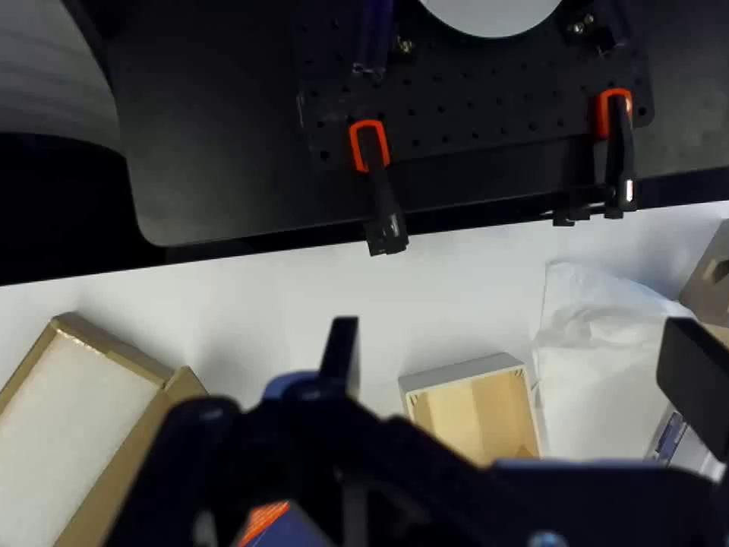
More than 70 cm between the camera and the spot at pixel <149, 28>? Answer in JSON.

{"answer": false}

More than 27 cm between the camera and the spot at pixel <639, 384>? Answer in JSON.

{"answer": true}

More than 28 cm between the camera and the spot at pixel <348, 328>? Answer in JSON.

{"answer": false}

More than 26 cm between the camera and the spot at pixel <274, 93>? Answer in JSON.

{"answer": true}

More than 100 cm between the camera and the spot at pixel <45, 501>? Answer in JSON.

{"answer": false}

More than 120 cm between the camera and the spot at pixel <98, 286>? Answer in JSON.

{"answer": false}

